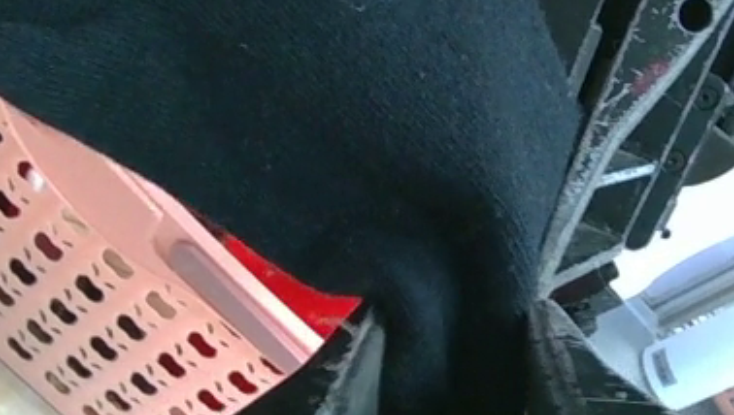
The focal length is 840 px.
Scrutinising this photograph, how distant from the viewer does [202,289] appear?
0.975 ft

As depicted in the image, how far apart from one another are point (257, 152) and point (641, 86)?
0.273 feet

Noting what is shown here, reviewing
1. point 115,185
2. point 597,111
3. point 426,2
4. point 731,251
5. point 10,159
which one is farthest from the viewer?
point 731,251

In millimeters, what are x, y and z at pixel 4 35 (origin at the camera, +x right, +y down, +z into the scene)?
(-52, -25, 128)

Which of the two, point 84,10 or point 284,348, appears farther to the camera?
point 284,348

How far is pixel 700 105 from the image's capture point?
0.204m

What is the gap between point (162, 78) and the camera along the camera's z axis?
13.0 cm

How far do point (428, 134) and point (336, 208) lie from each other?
0.82 inches

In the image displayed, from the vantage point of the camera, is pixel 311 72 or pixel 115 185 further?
pixel 115 185

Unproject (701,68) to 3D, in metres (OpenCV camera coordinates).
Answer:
(0.082, -0.034, 0.197)

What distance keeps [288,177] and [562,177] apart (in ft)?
0.176

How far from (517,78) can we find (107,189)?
0.193m

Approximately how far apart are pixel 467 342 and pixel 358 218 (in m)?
0.027

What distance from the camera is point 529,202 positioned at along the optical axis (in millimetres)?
137

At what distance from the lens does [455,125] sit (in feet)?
0.415

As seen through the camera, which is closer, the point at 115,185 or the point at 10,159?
the point at 115,185

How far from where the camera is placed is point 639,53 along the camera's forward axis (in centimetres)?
17.2

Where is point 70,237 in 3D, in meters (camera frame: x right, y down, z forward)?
(-0.109, 0.011, 0.327)

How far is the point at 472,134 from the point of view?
12.8 centimetres

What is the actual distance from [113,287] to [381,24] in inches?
9.55

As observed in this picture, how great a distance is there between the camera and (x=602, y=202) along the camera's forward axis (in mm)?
208

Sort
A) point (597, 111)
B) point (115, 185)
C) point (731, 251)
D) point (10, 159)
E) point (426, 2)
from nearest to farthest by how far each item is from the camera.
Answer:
point (426, 2) < point (597, 111) < point (115, 185) < point (10, 159) < point (731, 251)

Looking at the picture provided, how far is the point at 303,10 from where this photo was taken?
4.68 inches
